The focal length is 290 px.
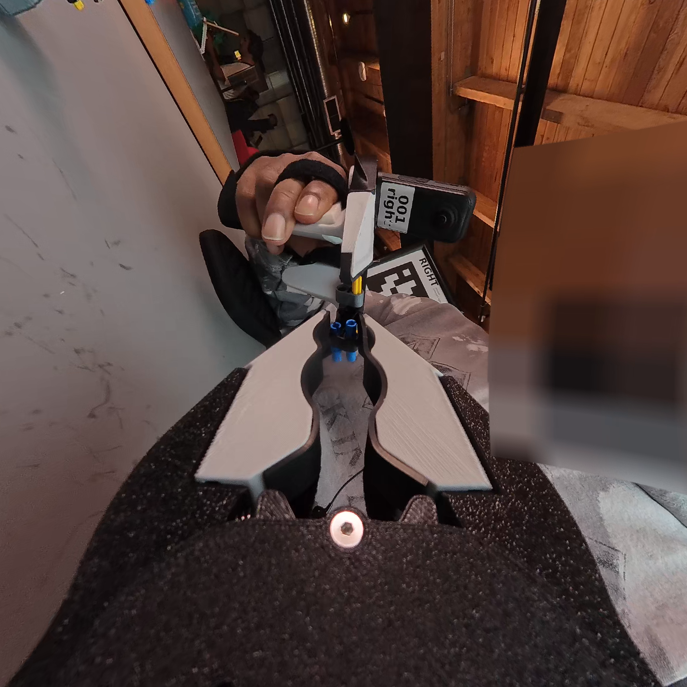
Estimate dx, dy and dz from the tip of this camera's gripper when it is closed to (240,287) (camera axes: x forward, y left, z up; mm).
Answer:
(158, 111, 46)

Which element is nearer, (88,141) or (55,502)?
(55,502)

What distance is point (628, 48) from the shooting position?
6.606 feet

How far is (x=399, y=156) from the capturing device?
13.096ft

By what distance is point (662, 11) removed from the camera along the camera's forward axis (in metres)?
1.798

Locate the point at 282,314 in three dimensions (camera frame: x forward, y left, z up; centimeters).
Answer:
(41.0, 8.7, 4.1)

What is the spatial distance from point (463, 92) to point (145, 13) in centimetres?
395.6

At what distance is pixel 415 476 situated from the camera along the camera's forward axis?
0.065 meters

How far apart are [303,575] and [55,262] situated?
153mm

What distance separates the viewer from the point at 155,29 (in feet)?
1.343

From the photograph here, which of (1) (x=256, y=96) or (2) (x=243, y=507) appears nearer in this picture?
(2) (x=243, y=507)

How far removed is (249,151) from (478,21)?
3.733m

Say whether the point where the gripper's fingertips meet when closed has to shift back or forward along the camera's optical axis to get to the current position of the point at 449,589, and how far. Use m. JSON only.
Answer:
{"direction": "back", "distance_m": 0.108}

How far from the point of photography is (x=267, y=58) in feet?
14.871

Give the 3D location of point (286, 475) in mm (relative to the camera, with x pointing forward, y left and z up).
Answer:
(68, 13, -31)

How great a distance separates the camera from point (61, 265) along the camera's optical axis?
4.83 inches

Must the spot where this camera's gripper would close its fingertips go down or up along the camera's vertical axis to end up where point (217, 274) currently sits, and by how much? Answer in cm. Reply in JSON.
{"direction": "up", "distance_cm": 5.5}

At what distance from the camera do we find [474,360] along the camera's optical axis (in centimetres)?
33.3

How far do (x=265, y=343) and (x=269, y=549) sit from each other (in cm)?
34.6

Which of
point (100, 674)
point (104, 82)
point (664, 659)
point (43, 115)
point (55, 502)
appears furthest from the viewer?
point (104, 82)

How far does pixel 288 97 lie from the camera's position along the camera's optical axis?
4.919 metres

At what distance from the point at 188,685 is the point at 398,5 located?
4.616 metres

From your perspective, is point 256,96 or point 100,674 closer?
point 100,674

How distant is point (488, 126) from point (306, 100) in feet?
10.774

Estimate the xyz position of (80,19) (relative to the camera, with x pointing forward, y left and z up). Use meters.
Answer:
(0.244, 0.223, 0.274)

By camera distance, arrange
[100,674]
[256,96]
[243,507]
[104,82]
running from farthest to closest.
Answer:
[256,96] → [104,82] → [243,507] → [100,674]

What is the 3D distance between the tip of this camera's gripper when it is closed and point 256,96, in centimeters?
406.5
